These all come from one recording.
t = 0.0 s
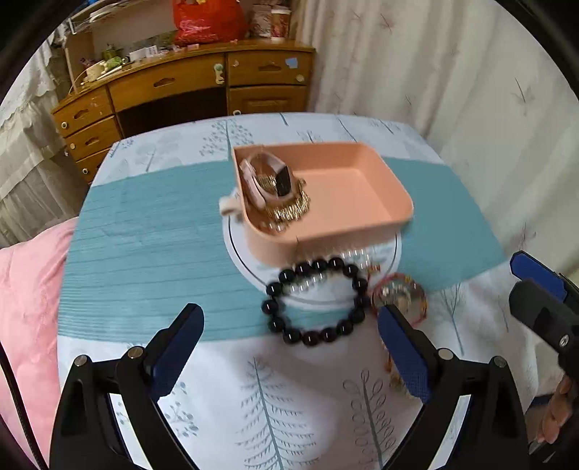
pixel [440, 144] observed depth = 38 cm.
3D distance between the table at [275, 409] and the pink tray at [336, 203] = 23 cm.
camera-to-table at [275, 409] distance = 14 cm.
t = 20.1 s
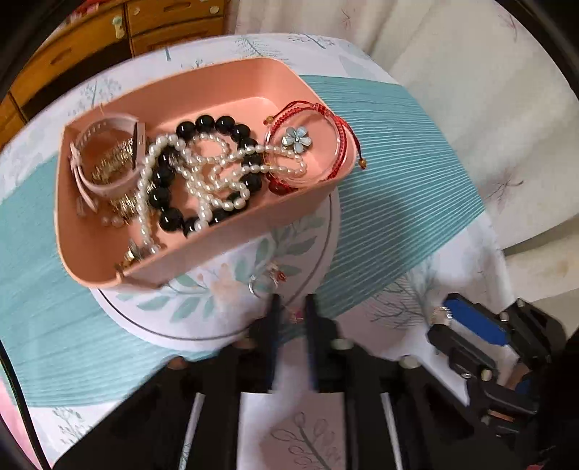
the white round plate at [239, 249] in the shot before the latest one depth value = 22 cm.
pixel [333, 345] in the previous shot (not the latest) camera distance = 18 cm.
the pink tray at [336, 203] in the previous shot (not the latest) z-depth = 26 cm.
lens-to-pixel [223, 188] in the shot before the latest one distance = 26 cm.
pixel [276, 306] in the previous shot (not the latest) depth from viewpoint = 18 cm.
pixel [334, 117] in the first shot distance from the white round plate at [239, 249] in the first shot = 34 cm.
